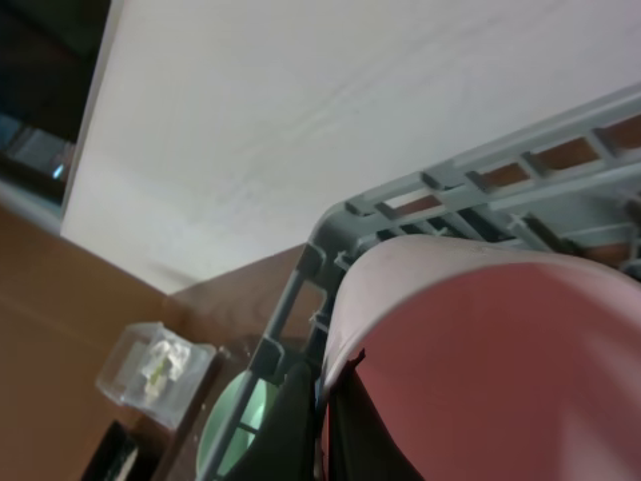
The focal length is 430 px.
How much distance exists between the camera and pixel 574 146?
0.239m

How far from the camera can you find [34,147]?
921 mm

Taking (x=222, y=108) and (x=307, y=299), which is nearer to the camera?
(x=307, y=299)

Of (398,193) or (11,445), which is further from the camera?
(11,445)

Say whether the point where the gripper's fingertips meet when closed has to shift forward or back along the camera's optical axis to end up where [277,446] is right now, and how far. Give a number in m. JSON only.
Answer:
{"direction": "back", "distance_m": 0.036}

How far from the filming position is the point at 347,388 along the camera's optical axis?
0.255ft

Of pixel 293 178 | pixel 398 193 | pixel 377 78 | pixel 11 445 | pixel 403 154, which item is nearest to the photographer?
pixel 398 193

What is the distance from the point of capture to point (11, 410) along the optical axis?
108.2 centimetres

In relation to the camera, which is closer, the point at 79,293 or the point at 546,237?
the point at 546,237

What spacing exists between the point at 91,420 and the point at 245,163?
3.296 ft

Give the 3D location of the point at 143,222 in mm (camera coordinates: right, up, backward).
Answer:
(-366, 37, -889)

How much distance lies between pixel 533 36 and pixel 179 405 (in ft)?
2.240

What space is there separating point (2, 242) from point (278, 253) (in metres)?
0.880

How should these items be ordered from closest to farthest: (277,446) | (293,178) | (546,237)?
1. (277,446)
2. (546,237)
3. (293,178)

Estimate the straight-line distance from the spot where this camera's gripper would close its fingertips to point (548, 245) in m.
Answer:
0.180

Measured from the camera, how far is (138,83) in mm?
504

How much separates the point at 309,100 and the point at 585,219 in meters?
0.268

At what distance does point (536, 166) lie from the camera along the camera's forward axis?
0.259 m

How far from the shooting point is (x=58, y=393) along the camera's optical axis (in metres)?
1.147

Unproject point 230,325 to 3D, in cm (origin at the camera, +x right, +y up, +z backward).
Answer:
(-15.8, -14.8, -75.6)

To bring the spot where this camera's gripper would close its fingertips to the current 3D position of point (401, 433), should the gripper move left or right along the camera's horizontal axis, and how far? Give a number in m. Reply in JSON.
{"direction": "right", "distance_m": 0.027}

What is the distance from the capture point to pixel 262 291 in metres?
0.719

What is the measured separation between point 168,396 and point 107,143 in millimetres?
435

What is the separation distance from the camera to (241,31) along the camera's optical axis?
38.6 centimetres

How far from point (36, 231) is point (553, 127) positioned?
1.335 metres

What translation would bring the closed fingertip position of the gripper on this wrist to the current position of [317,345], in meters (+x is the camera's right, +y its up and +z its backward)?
(-0.001, -0.060, -0.297)

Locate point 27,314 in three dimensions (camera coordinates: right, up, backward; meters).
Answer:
(-0.792, -0.200, -1.148)
